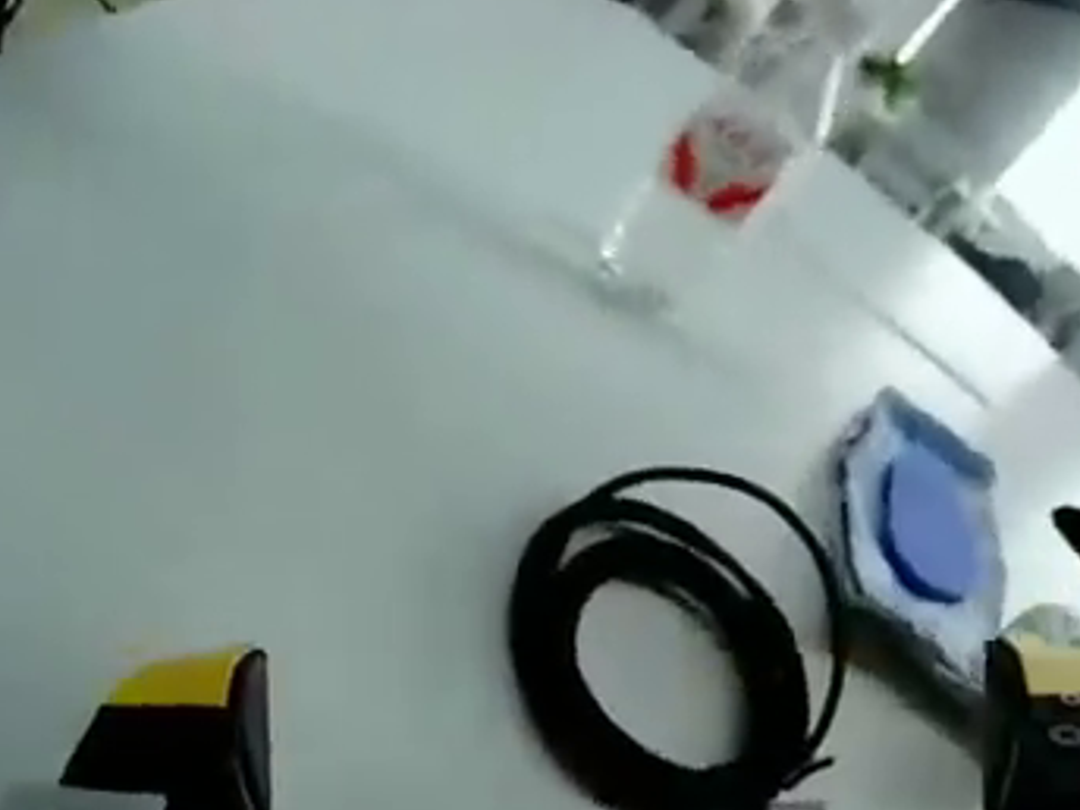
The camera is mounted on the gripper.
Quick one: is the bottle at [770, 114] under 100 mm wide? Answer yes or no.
yes
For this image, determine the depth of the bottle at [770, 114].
approximately 10.4 in
